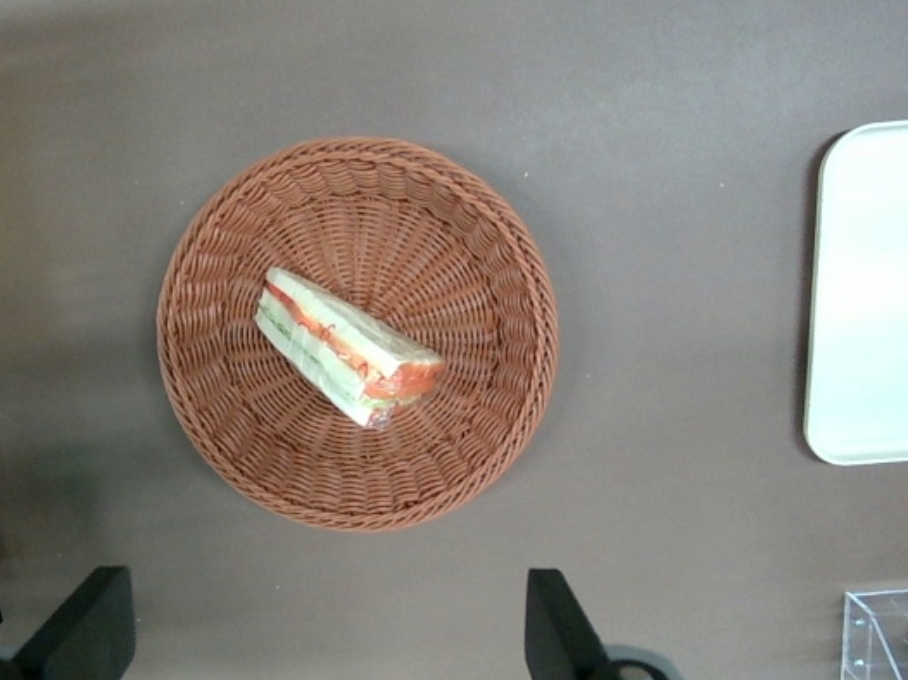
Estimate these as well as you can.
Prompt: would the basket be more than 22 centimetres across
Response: yes

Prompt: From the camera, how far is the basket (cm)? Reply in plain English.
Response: It's roughly 52.3 centimetres from the lens.

